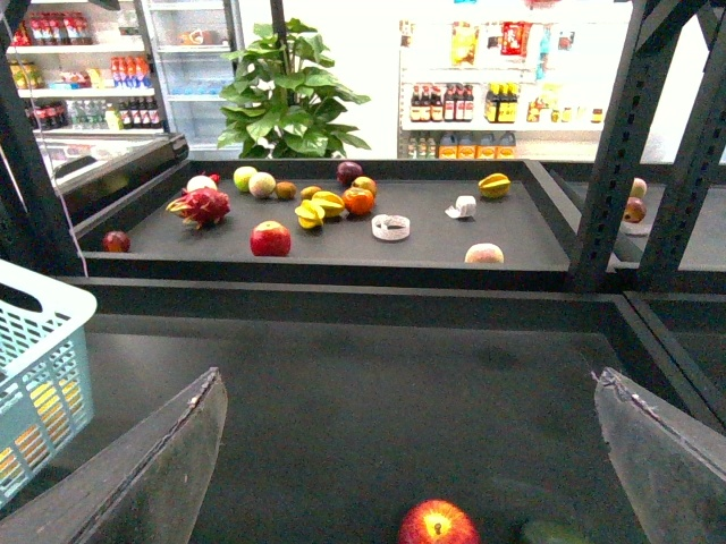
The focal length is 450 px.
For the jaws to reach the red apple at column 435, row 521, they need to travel 2.5 in to the right, 14.3 in down and 7.4 in forward.
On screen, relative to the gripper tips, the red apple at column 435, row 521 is lower.
